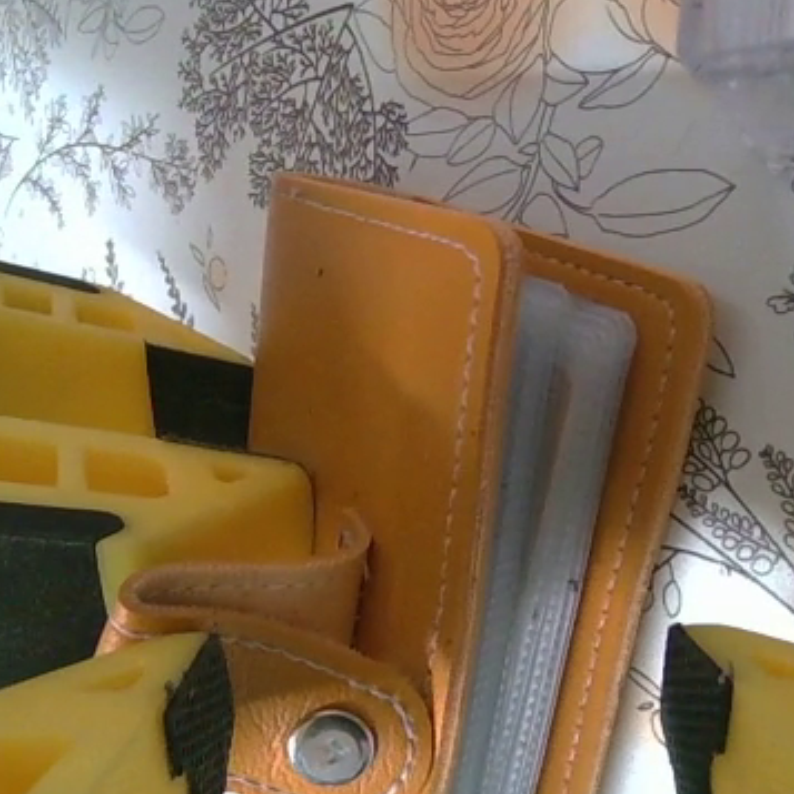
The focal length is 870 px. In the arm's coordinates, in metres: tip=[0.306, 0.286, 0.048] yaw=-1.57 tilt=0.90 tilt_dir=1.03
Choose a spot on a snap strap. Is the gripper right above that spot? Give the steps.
Snap strap: pixel (321, 739)
Going straight down, the gripper lands at: (500, 647)
Offset right in the image: about -0.010 m
Offset up in the image: about -0.008 m
Image right, in the arm's axes = (cos(yaw), sin(yaw)) = (cos(-1.57), sin(-1.57)) = (0.001, -1.000)
Image up, in the arm's axes = (-sin(yaw), cos(yaw)) = (1.000, 0.001)
Move = offset right * image right + offset up * image up = -0.010 * (0.001, -1.000) + (-0.008) * (1.000, 0.001) = (-0.008, 0.010) m
Target = tip + move = (0.306, 0.286) + (-0.008, 0.010) = (0.298, 0.296) m
Distance to move = sqrt((-0.008)^2 + 0.010^2) = 0.013 m
Lined up (within 0.02 m)? 0.013 < 0.02, so yes
